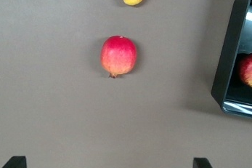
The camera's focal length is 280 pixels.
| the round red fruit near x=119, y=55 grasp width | 7.4cm. |
